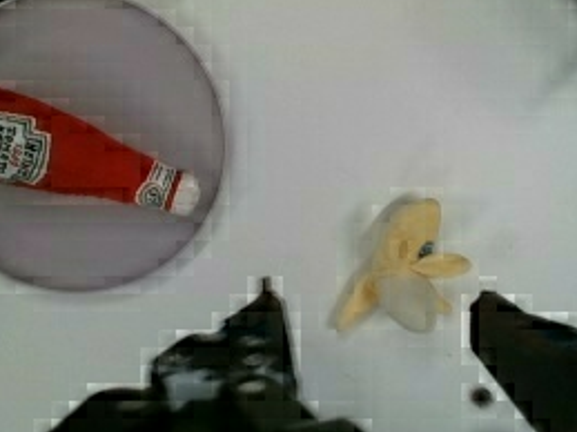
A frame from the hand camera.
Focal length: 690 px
Report the depth value at pixel (424, 45). Use cm. No need to be exact. Spell it out.
Answer:
fifty-eight centimetres
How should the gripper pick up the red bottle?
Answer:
Close the jaws gently around the middle of its body and lift it straight up, without squeezing hard.
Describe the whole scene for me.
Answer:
A red Heinz tomato ketchup bottle with a white cap lies on a round, greyish-purple plate at the left, partly cut off by the edge of the photo. To the right, a small pale yellow and whitish object with several flap-like parts rests on a white surface. The dark fingers of a gripper reach in from the bottom.
Give me the depth of the point @ (399, 266). Use cm. No need to be exact. Spell it out.
Answer:
fifty-seven centimetres
Pixel (261, 90) and the point @ (399, 266): distance (cm)? No need to be exact. Spell it out.
Answer:
nineteen centimetres
